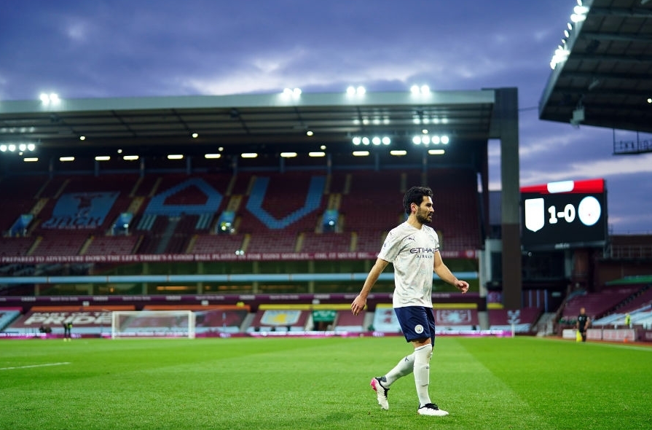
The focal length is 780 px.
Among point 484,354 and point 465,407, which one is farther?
point 484,354

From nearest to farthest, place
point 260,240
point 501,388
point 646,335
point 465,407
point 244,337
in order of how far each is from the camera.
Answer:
point 465,407
point 501,388
point 646,335
point 244,337
point 260,240

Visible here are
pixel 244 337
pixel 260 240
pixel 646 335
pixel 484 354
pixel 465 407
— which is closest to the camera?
pixel 465 407

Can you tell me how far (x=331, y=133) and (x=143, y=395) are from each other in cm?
5140

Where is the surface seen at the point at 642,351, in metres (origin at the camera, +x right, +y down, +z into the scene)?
(9.51, 4.10, 23.30)

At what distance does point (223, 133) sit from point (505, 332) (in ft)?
85.4

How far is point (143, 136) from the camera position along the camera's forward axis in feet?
202

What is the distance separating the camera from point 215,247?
202 ft

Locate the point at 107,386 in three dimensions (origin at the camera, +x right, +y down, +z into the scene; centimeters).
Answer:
(-312, 245, 1121)

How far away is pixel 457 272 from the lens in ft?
195

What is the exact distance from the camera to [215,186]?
67798 millimetres

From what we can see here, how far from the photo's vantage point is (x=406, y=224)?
7839 millimetres

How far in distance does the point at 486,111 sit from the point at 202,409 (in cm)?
4833

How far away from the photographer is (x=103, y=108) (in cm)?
5378

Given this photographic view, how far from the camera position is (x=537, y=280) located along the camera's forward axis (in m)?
59.7

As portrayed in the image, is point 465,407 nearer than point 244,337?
Yes

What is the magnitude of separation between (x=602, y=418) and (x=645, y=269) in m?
53.1

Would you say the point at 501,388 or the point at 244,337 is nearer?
the point at 501,388

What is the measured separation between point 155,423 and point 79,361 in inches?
501

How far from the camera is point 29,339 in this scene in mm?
44915

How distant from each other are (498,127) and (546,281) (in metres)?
12.6

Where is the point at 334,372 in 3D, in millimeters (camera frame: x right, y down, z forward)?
(164, 2959, 14669)

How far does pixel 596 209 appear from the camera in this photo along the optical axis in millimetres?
40744
